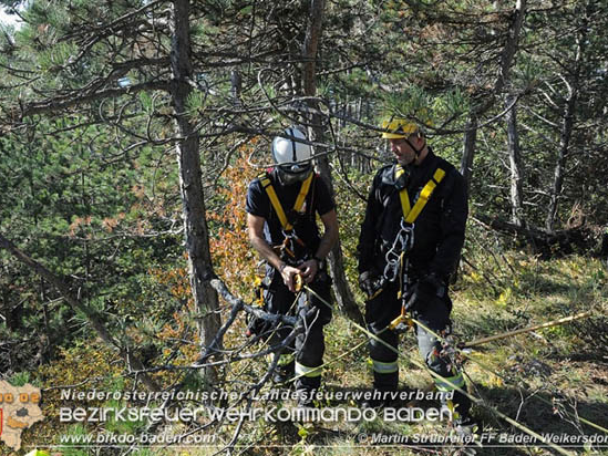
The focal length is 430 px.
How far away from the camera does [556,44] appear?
28.0 feet

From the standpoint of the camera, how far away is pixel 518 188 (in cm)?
878

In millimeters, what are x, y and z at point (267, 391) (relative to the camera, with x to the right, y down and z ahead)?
(-322, 1431, 3735)

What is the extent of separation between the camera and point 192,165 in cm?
398

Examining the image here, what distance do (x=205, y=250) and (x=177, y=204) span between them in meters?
3.57

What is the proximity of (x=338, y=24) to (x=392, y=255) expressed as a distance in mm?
3606

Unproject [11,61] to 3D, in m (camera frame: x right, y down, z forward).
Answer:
(-2.15, -1.22, 3.08)

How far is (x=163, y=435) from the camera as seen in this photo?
7.04 ft

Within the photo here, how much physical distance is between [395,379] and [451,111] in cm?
256

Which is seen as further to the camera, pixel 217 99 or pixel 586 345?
pixel 586 345

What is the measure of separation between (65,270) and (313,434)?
29.7ft

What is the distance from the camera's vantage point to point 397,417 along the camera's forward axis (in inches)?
146

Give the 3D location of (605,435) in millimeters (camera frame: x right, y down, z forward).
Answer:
(2225, 1536, 3223)

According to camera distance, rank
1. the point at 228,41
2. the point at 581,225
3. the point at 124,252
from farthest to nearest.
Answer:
the point at 124,252, the point at 581,225, the point at 228,41

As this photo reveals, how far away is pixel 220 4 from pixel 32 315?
10.7 meters

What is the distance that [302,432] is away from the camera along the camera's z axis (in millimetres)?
3274

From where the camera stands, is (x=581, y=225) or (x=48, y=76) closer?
(x=48, y=76)

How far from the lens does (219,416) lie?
2005 millimetres

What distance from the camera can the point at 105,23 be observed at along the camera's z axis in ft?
11.7

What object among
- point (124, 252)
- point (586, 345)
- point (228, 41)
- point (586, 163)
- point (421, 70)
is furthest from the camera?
point (124, 252)

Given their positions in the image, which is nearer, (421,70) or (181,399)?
(181,399)

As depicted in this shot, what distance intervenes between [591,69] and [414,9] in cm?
495

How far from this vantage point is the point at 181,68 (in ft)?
12.2
